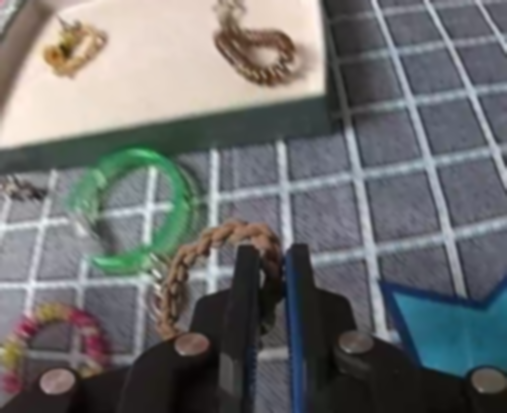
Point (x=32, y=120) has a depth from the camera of 12.1 inches.
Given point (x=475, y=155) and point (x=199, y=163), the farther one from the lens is point (x=199, y=163).
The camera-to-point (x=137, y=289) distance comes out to 8.8 inches.
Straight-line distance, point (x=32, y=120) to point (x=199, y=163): 6.2 inches.
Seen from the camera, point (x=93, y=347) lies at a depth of 8.2 inches.
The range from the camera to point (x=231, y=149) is 9.9 inches.
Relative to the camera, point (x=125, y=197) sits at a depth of 10.0 inches.
